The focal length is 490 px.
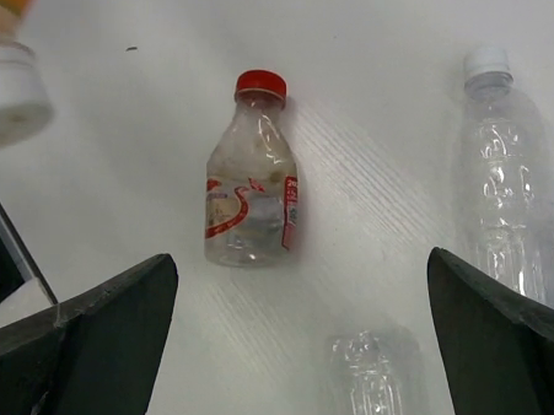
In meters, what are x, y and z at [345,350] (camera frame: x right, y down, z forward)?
(0.048, 0.100, 0.337)

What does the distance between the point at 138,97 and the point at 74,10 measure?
0.422 ft

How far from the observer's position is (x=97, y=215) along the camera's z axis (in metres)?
0.421

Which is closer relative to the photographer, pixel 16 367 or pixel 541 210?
pixel 16 367

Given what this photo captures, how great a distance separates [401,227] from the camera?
0.346m

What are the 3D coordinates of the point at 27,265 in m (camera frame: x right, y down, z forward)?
(-0.210, 0.049, 0.428)

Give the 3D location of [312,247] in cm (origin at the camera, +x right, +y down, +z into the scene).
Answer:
(2.7, 3.0, 36.1)

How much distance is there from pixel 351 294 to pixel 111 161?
0.774ft

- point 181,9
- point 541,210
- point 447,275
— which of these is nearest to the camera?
point 447,275

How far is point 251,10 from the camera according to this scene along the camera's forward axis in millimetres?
426

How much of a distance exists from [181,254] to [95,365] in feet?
0.960

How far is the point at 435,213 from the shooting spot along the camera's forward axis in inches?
13.42

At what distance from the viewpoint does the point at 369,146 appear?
36.6cm

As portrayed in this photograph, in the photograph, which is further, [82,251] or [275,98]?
[82,251]

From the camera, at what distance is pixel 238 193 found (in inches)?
13.09

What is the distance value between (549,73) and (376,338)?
0.232 metres

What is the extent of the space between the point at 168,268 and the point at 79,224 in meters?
0.308

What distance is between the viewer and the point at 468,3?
370 millimetres

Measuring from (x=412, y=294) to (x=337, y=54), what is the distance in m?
0.200

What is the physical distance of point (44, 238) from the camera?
429 mm

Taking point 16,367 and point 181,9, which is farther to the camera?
point 181,9

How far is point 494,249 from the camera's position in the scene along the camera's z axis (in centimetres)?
32.3

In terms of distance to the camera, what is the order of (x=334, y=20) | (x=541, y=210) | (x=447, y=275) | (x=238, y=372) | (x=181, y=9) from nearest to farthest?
(x=447, y=275)
(x=541, y=210)
(x=238, y=372)
(x=334, y=20)
(x=181, y=9)
